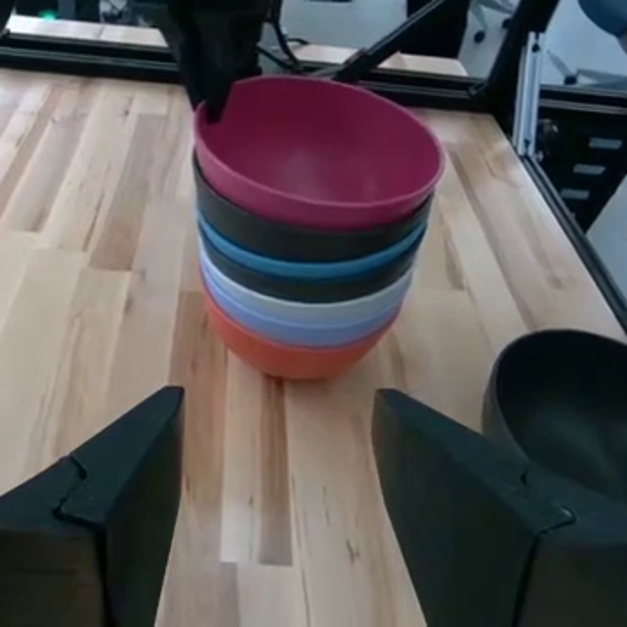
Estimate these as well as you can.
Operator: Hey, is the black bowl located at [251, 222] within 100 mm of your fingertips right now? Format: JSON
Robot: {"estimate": false}
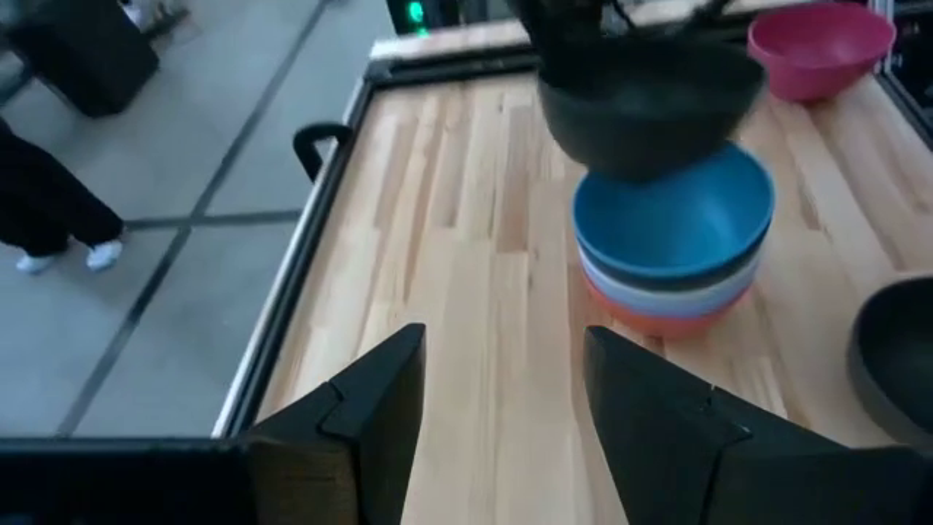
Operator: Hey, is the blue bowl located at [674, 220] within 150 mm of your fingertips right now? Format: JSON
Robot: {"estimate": false}
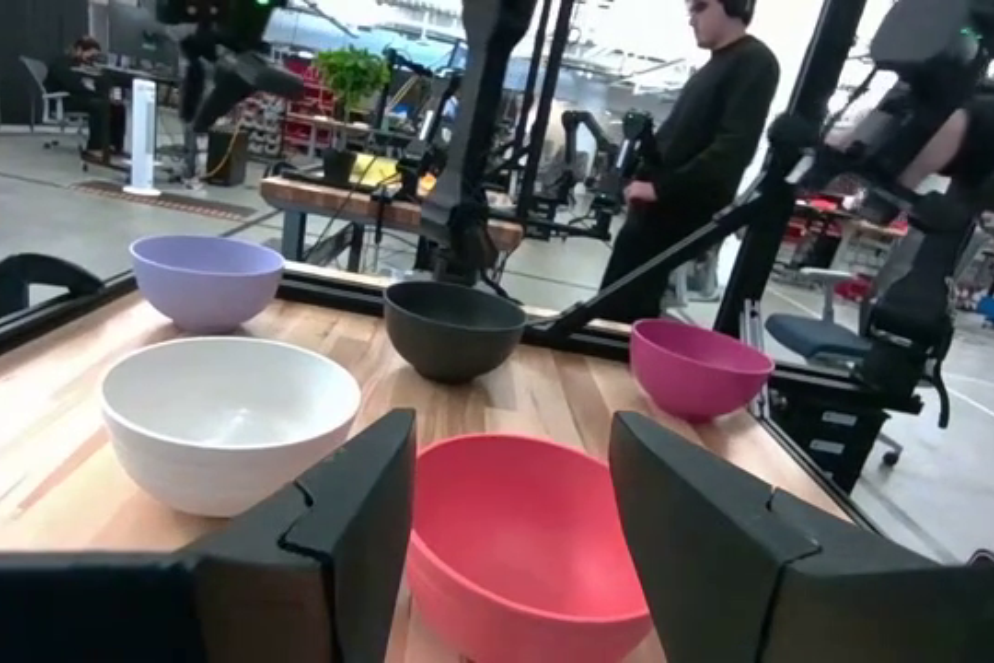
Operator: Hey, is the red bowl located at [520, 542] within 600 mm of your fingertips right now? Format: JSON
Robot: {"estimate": true}
